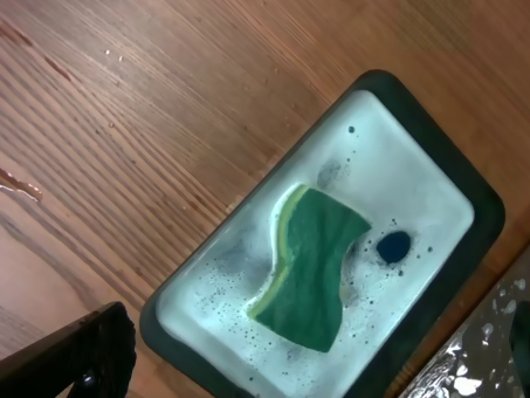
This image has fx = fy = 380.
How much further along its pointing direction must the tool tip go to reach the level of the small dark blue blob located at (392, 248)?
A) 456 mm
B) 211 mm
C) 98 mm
B
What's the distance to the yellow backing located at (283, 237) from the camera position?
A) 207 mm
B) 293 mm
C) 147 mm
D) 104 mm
B
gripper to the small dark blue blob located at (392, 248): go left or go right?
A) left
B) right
B
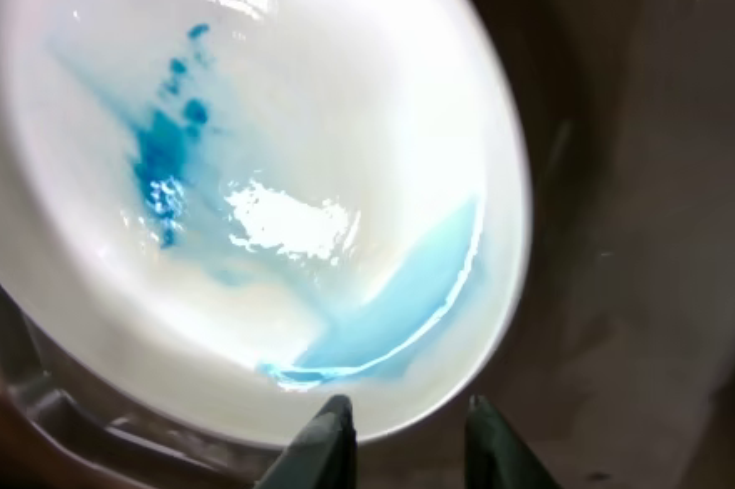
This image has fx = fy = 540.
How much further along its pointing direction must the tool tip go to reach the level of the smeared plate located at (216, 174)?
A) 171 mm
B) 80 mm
B
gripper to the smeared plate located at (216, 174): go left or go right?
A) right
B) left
B
